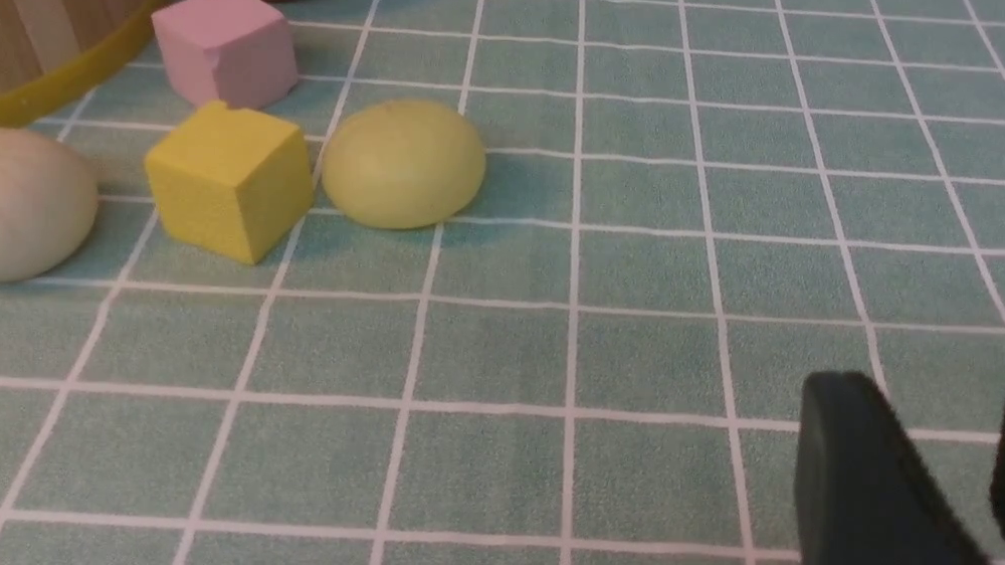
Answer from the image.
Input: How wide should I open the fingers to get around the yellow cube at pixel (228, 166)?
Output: ~55 millimeters
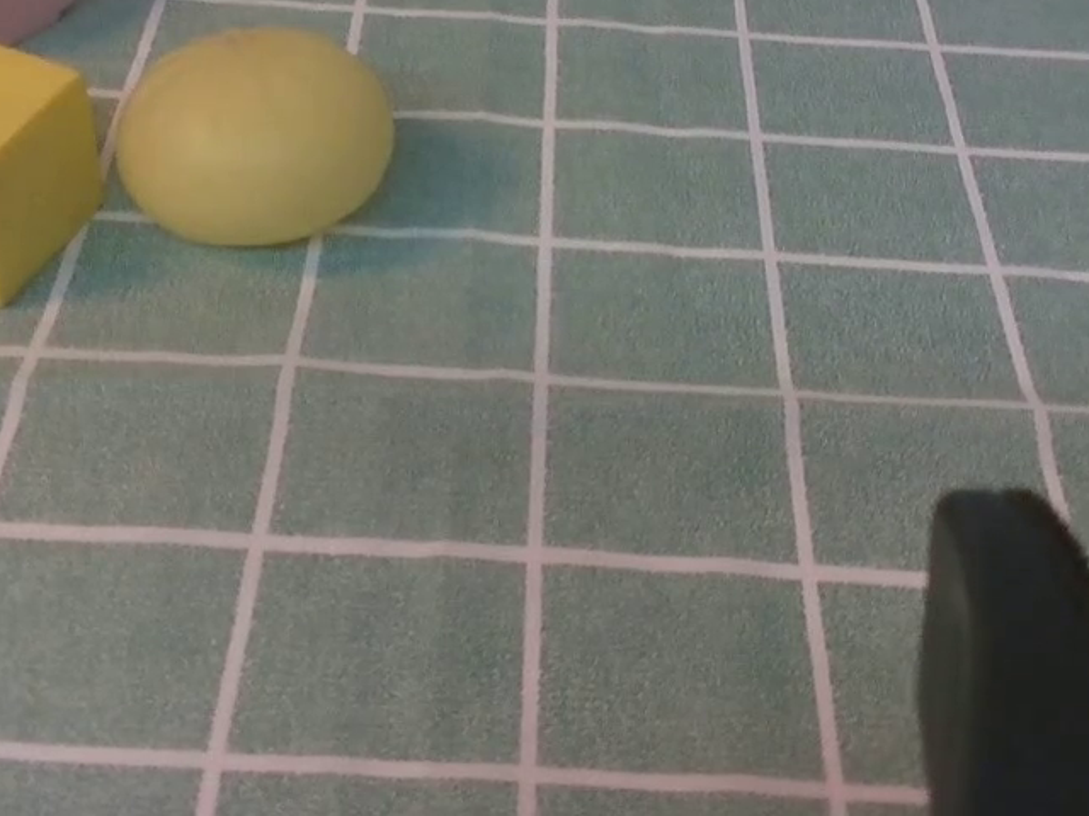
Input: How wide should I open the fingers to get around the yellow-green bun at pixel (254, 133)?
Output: ~55 millimeters
